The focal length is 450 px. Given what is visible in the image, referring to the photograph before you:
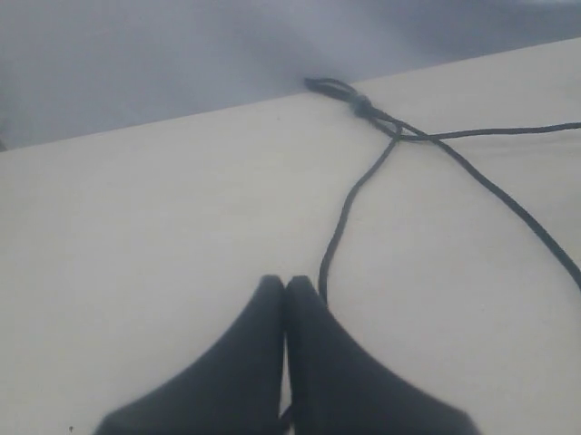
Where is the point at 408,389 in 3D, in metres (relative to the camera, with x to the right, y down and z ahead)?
(0.017, 0.028, 0.065)

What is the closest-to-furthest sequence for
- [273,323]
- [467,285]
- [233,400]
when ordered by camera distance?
[233,400]
[273,323]
[467,285]

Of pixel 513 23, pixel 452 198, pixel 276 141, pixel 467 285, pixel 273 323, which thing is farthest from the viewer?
pixel 513 23

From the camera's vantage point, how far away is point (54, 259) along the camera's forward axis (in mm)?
427

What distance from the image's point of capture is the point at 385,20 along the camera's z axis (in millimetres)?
657

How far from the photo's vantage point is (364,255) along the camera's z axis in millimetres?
383

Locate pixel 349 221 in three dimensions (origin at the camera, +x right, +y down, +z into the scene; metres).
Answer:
(0.057, 0.023, 0.424)

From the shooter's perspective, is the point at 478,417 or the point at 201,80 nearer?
the point at 478,417

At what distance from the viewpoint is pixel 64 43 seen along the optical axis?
59.5 cm

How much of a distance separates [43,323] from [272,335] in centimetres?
34.7

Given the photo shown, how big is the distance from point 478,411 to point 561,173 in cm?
28.7

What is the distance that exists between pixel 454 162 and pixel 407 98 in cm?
17.5

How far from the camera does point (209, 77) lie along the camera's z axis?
65.4 centimetres

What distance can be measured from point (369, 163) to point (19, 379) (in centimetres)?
37.7

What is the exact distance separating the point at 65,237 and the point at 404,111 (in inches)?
17.12

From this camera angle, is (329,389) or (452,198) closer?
(329,389)

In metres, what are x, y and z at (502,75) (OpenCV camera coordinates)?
(0.309, -0.176, 0.653)

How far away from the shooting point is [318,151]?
0.542 meters

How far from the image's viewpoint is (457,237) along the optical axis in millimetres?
388

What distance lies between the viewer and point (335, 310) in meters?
0.337

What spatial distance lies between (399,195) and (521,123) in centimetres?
20.3

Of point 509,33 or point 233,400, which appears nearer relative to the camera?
point 233,400

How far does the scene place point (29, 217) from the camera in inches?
19.30
